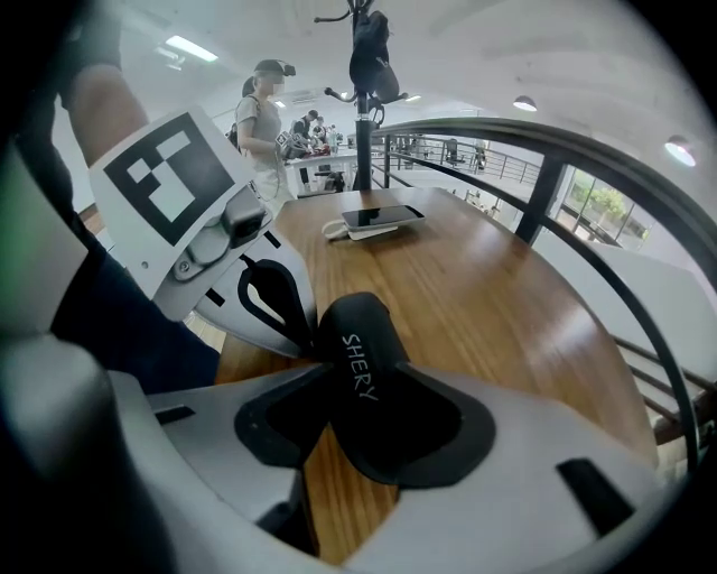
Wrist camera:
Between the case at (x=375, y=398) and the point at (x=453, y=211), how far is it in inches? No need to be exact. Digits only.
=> 20
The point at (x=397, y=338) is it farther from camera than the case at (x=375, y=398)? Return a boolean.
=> true
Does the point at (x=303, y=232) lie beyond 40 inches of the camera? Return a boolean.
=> false
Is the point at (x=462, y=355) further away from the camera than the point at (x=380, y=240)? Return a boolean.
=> false
